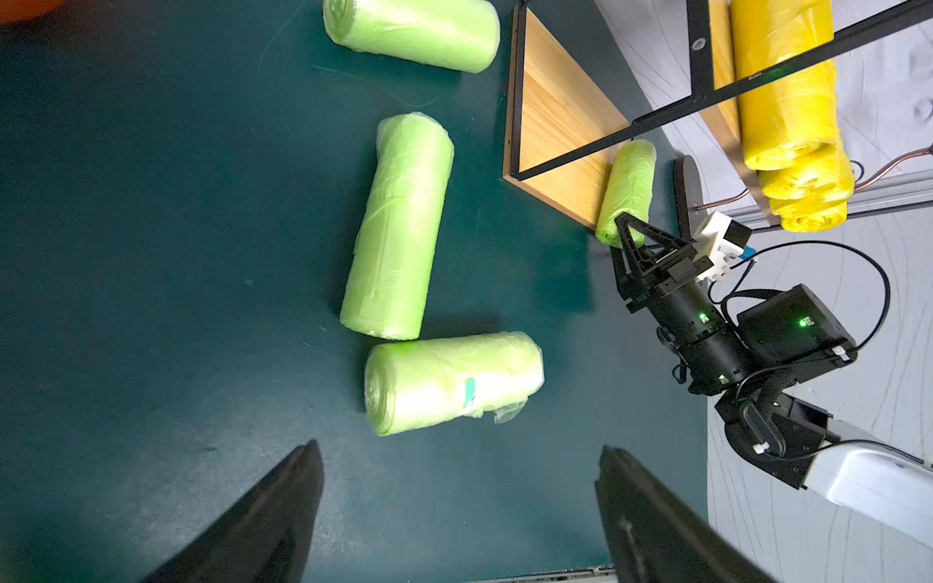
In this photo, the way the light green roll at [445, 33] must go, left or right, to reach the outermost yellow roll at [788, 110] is right.
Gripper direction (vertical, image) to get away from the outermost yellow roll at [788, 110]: down.
